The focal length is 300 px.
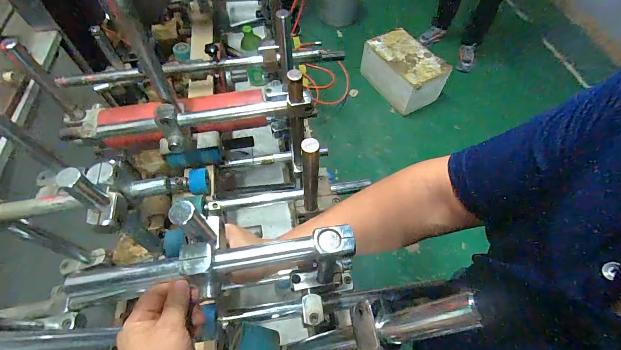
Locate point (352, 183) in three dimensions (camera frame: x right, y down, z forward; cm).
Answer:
(8.3, 1.7, 58.4)

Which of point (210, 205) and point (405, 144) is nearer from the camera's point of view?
point (210, 205)

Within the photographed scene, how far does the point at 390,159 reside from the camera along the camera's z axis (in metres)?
1.998

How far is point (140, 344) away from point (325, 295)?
0.251 meters

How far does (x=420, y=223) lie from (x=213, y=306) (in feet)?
1.018

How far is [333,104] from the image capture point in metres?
1.827

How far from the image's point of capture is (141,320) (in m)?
0.318

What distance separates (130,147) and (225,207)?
38.9cm

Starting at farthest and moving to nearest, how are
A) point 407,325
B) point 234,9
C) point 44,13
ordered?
1. point 234,9
2. point 44,13
3. point 407,325

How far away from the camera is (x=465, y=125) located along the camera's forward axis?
207.1 cm

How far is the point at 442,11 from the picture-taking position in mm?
2019

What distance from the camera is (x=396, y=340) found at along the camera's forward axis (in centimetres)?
25.2

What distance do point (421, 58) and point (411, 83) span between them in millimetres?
226

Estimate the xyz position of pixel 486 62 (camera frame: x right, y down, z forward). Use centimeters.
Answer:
(113.7, -72.5, 193.1)

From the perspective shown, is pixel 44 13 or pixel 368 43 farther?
pixel 368 43

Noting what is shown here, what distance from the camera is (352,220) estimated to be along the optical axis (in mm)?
407

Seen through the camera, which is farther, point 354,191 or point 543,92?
point 543,92

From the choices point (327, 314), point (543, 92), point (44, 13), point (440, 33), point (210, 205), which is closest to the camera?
point (327, 314)

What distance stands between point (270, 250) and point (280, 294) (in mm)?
164

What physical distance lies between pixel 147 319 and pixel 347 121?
5.645 ft

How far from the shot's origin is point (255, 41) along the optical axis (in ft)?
3.304

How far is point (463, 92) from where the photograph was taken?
1955 millimetres

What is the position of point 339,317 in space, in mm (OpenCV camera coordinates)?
(44, 217, 453)
